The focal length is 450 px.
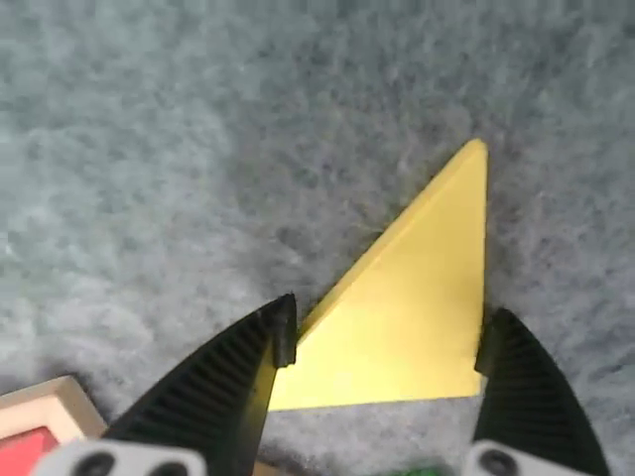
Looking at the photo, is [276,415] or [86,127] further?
[276,415]

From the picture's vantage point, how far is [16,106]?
0.105m

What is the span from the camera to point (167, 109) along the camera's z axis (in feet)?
0.337

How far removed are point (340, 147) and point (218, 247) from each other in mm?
40

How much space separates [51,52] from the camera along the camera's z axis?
0.328 ft

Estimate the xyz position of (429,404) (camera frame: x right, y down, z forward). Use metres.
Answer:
(0.033, 0.049, 0.128)

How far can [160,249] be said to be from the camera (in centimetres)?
11.6

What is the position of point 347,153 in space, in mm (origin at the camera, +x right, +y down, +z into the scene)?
(8, -18, 103)

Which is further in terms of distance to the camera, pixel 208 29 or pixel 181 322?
pixel 181 322

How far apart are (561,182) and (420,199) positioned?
3.1 centimetres

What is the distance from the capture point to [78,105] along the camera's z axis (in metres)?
0.104

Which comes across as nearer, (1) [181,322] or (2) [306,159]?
(2) [306,159]

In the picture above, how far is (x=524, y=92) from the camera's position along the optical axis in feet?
0.311

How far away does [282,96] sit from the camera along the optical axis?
0.327 ft

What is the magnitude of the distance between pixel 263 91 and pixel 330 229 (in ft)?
0.117

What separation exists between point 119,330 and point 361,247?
7.2 cm

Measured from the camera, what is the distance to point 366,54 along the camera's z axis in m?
0.095
